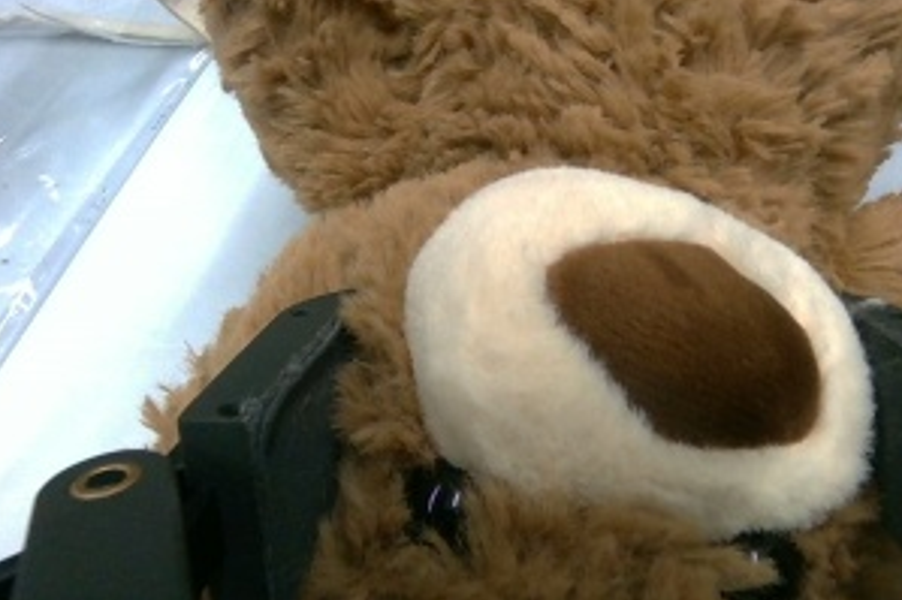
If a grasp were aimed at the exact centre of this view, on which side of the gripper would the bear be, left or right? right
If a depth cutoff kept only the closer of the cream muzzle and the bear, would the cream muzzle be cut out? no
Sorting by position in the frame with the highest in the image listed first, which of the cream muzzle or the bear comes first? the bear
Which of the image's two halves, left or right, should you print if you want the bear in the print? right
